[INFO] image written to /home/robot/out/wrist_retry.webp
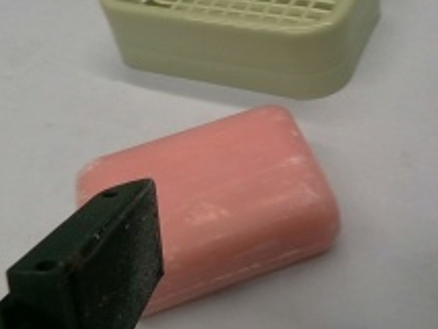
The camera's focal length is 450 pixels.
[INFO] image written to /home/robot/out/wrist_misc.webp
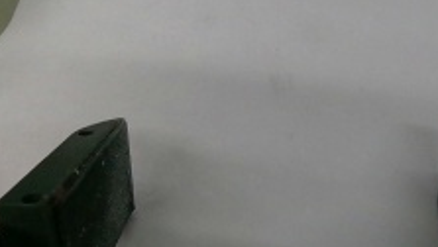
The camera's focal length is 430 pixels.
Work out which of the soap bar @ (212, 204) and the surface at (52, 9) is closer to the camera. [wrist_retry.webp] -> The nearer one is the soap bar @ (212, 204).
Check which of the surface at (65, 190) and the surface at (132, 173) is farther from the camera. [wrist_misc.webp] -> Probably the surface at (132, 173).
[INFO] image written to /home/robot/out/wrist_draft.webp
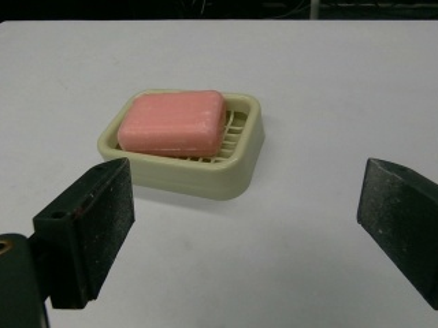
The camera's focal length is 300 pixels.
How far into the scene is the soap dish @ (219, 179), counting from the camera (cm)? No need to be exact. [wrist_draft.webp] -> Somewhere near 20 centimetres.
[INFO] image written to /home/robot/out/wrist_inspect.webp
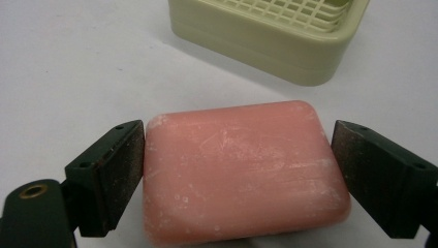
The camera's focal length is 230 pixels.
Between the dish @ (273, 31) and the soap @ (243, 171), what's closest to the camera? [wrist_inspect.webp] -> The soap is nearer the lens.
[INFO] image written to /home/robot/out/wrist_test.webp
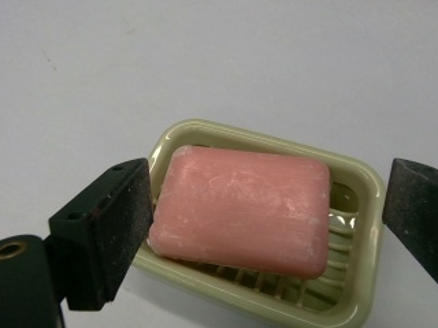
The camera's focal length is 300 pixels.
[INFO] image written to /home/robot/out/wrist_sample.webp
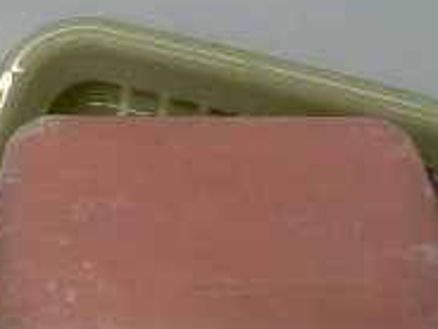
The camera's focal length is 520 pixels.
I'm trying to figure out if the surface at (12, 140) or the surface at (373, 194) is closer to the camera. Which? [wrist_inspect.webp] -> Should be the surface at (373, 194).
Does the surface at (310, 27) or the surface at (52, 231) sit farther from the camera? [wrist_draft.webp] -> That would be the surface at (310, 27).
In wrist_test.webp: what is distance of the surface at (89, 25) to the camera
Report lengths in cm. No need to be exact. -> 28 centimetres or so.
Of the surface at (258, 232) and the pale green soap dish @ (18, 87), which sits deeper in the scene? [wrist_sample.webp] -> I'd go with the pale green soap dish @ (18, 87).
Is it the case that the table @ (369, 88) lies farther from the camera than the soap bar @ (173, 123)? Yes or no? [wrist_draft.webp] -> Yes.
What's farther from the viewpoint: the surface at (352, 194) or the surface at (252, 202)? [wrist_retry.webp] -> The farther one is the surface at (352, 194).
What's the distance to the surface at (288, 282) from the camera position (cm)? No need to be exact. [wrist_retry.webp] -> The surface at (288, 282) sits about 14 centimetres away.
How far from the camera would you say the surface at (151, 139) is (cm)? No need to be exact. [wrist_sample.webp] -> It's about 8 centimetres away.
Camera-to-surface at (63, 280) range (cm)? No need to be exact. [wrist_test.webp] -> Roughly 7 centimetres from the viewpoint.
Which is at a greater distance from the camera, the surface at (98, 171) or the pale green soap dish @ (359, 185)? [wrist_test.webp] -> Probably the surface at (98, 171).
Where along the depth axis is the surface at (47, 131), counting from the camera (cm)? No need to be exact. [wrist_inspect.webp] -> Its depth is about 13 centimetres.
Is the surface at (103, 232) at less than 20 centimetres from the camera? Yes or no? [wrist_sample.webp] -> Yes.
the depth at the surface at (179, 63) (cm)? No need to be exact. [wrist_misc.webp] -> Looks like 13 centimetres.
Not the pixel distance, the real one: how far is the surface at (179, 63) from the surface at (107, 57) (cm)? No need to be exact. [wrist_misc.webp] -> They're about 2 centimetres apart.
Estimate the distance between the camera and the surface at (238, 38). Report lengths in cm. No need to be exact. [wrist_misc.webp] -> It's roughly 13 centimetres from the lens.
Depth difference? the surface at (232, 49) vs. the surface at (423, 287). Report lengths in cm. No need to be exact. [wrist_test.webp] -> 10 centimetres, approximately.
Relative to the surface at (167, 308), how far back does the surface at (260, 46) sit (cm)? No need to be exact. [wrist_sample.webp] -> I'd say 9 centimetres.
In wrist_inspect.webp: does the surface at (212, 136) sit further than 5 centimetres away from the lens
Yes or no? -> Yes.
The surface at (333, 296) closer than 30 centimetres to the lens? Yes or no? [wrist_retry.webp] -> Yes.
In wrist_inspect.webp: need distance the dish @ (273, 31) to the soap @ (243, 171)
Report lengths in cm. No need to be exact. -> Best guess: 8 centimetres.
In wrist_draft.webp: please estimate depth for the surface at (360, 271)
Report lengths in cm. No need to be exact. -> Estimated at 17 centimetres.
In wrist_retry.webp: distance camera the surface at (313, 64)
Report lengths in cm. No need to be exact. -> Roughly 18 centimetres.
